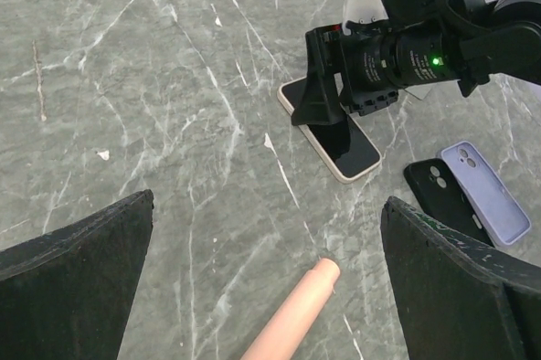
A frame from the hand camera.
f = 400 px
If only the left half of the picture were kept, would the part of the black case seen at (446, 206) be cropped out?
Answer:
yes
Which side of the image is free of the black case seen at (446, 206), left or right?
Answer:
left
